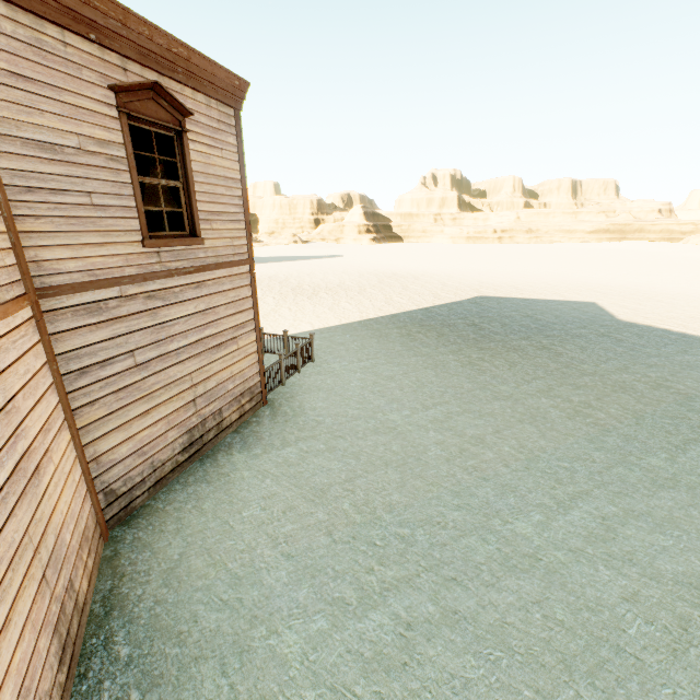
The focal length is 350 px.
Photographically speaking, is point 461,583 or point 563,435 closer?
point 461,583

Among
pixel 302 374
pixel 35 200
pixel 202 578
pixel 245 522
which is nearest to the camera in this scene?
pixel 35 200

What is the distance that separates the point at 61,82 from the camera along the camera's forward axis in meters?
4.15

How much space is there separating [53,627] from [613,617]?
607cm

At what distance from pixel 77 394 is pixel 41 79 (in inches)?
147

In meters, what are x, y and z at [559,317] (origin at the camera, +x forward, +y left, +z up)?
(17.70, -10.59, 1.63)

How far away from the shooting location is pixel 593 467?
22.1 feet

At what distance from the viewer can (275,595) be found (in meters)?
4.43

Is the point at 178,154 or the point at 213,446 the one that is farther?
the point at 213,446

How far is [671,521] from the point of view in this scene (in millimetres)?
5516

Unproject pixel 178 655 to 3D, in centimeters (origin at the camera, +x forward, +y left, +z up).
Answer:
(382, 187, -333)

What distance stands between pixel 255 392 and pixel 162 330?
3.23 meters

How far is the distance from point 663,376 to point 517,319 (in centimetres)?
708

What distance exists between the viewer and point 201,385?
6.91 m

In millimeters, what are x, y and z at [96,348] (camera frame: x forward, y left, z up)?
(4879, 3530, 23)

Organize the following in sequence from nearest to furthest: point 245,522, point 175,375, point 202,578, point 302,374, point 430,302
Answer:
point 202,578
point 245,522
point 175,375
point 302,374
point 430,302

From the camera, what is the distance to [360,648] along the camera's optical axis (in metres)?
3.88

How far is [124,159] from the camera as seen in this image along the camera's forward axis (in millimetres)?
4953

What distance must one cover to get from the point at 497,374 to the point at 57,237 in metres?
10.8

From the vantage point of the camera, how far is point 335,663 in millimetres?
3742

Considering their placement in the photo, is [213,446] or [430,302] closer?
[213,446]

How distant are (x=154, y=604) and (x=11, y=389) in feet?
10.0

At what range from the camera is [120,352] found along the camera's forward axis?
5223mm
